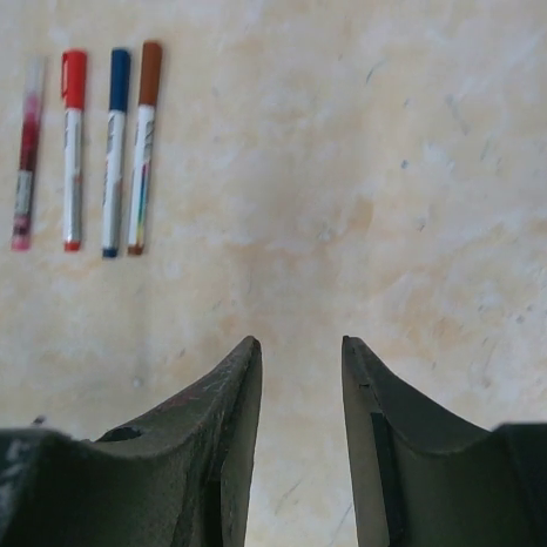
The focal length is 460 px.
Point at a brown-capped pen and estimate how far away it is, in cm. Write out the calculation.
Position in the image: (152, 47)
Edges: (135, 255), (153, 41)
Apparent span = sqrt((153 - 135)^2 + (255 - 41)^2) = 215 px
Actual span ≈ 14.1 cm
Distance from the camera = focal length * actual span / apparent span = 460 * 14.1 / 215 = 30.2 cm
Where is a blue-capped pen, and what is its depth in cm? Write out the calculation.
Position in the image: (120, 55)
Edges: (108, 257), (122, 48)
Apparent span = sqrt((122 - 108)^2 + (257 - 48)^2) = 209 px
Actual span ≈ 14.1 cm
Distance from the camera = focal length * actual span / apparent span = 460 * 14.1 / 209 = 31.0 cm
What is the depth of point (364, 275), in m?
0.28
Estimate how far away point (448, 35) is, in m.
0.26
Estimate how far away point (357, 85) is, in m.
0.27
